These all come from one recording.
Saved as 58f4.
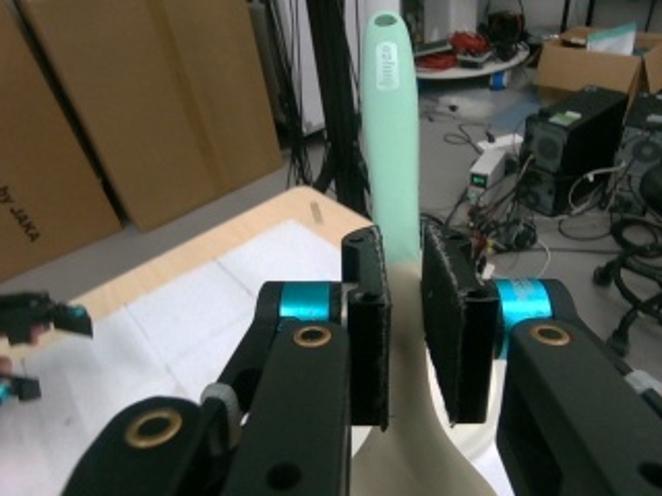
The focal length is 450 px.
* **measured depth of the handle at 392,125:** 0.4 ft
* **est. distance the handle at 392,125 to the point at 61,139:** 6.3 ft
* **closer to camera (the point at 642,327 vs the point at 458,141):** The point at 642,327
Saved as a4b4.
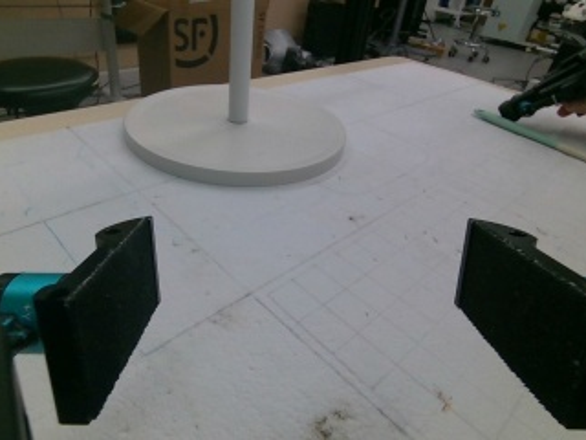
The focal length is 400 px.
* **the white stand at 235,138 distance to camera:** 1.2 ft
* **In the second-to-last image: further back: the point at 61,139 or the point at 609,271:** The point at 61,139
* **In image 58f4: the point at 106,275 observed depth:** 5.8 ft
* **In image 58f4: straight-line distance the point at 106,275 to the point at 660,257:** 6.4 ft
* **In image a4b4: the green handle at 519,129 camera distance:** 1.7 ft
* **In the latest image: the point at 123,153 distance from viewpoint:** 1.1 ft
